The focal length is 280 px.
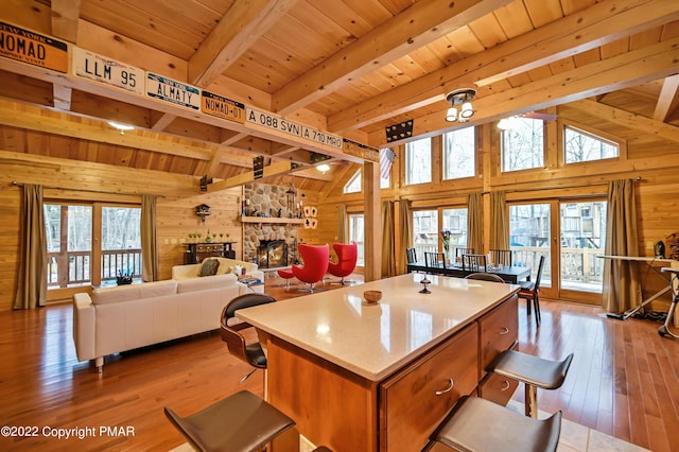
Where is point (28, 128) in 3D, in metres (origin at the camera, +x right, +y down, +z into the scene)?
(-5.56, -1.73, 5.01)

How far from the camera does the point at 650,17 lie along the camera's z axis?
57.3 inches

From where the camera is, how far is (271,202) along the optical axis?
30.1 ft

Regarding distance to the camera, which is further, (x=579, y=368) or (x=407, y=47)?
(x=579, y=368)

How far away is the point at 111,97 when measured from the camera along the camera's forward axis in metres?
1.75

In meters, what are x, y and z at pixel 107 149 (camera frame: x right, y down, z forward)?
(-4.97, -1.65, 6.02)

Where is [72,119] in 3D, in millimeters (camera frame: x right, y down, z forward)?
(-5191, -2074, 5461)

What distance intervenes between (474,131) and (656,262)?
3.99 meters

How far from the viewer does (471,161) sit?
22.0 feet

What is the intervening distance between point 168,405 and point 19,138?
20.1 feet

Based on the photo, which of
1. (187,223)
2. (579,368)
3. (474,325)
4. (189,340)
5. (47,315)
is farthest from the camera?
(187,223)

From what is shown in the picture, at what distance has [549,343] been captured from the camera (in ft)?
11.4

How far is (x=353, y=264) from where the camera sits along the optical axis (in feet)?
23.0

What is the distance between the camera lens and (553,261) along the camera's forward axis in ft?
18.0

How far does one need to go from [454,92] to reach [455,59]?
0.78 feet

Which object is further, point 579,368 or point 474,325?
point 579,368

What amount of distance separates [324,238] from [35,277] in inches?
286

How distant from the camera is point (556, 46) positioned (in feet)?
5.57

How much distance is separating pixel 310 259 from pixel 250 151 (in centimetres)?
310

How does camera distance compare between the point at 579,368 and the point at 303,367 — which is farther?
the point at 579,368

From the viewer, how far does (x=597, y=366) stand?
2922 millimetres

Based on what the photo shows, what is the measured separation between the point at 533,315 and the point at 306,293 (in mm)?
4180

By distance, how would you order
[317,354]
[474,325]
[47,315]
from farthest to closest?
[47,315] > [474,325] > [317,354]
